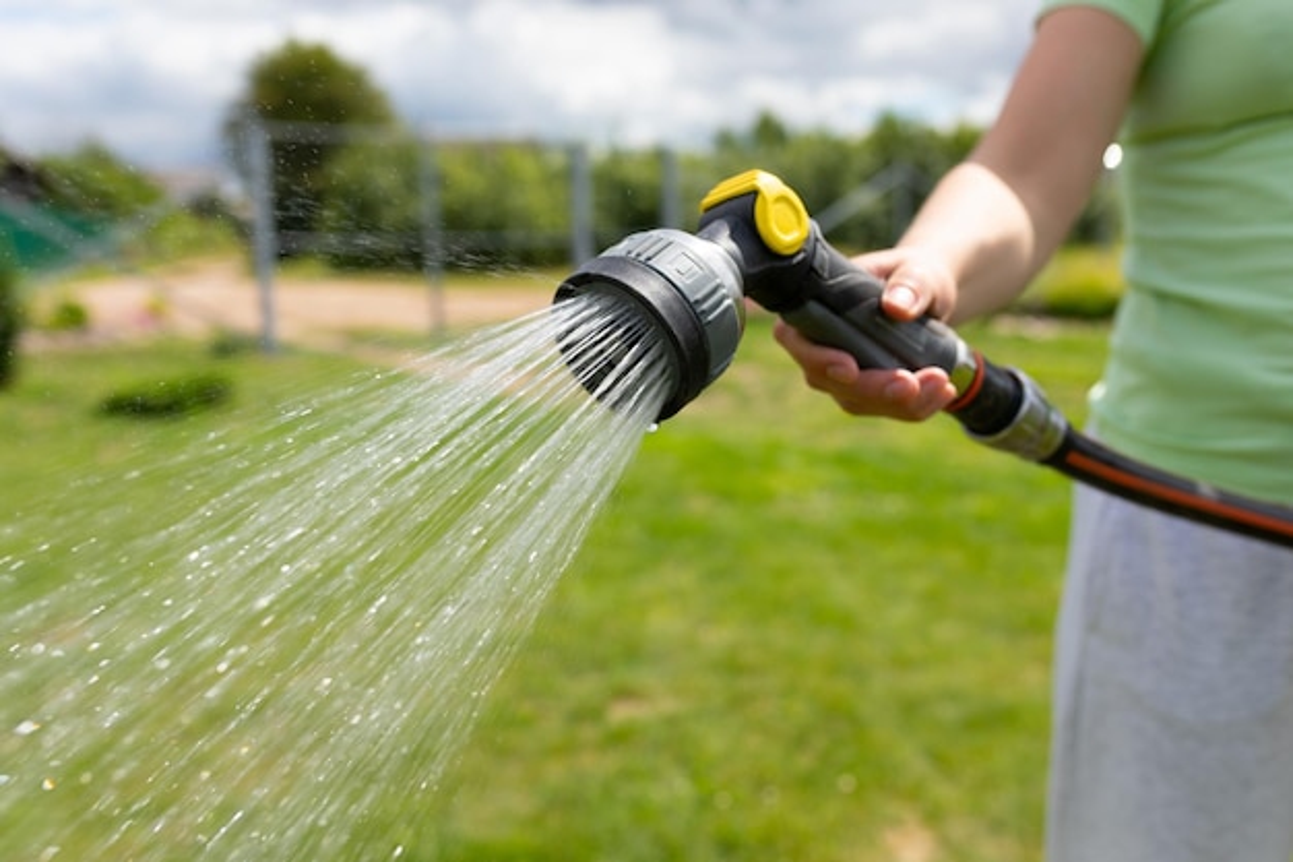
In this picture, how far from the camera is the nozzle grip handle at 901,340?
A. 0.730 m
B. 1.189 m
A.
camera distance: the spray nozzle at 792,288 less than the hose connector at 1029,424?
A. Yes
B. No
A.
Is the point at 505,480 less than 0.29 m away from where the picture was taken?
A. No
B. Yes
A.
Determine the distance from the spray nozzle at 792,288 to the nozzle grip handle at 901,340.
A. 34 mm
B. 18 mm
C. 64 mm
C.
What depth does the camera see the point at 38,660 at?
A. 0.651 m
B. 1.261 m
A.
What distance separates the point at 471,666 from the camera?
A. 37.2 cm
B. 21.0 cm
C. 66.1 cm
C.
